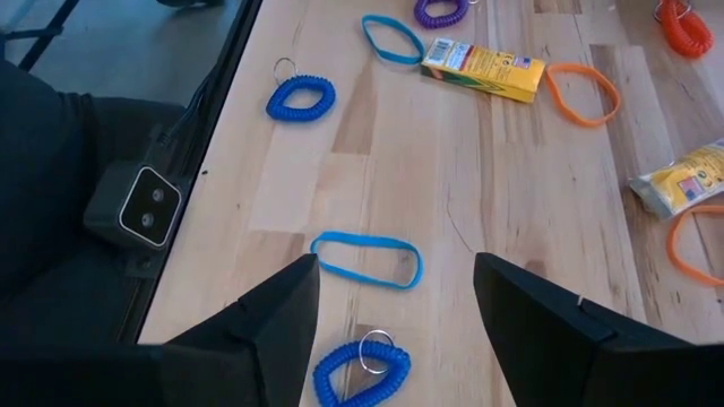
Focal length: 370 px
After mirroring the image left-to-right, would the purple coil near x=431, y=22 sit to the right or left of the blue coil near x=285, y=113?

left

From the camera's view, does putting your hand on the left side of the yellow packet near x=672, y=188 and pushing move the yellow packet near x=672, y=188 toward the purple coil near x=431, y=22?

no

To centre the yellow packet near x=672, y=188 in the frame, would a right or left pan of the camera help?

right

